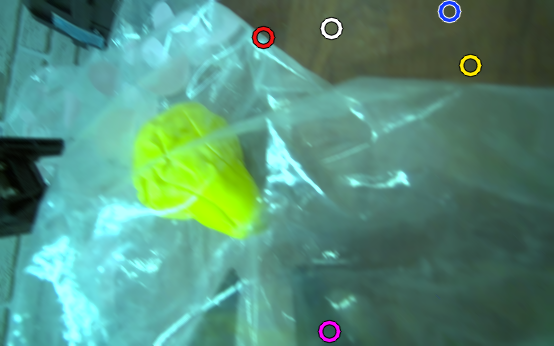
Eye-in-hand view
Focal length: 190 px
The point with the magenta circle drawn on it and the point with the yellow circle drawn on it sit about 9.4 cm from each other.
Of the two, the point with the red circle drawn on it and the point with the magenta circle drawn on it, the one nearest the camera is the point with the magenta circle drawn on it.
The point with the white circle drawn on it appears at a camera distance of 9.6 cm.
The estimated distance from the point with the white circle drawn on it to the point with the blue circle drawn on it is 4.5 cm.
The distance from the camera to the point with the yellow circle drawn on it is 6.2 cm.
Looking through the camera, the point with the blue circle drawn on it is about 6.7 cm away.
